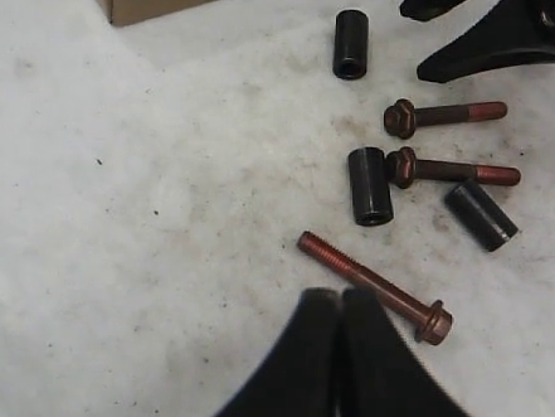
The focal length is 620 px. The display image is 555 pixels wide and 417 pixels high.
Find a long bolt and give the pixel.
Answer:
(378, 287)

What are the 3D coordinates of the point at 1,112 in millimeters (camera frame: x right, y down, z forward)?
(-114, -40, 269)

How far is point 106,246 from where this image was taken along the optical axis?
0.843 ft

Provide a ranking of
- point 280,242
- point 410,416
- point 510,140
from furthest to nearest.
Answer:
point 510,140 → point 280,242 → point 410,416

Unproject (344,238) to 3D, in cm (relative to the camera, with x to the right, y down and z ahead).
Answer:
(3.0, 1.4, 28.1)

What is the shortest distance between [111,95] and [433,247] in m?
0.163

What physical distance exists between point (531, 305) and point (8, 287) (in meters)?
0.223

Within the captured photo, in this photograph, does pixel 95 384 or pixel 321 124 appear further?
pixel 321 124

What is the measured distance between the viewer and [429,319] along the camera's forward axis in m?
0.262

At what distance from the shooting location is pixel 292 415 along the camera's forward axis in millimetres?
77

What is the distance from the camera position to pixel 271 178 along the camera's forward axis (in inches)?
11.23

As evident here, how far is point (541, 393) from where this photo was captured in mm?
273

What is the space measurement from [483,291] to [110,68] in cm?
20.1

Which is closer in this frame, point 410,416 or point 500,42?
point 410,416

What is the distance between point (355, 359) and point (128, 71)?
0.231 m

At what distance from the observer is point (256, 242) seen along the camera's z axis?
0.891ft

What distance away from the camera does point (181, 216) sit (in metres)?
0.269

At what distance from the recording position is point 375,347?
0.305ft
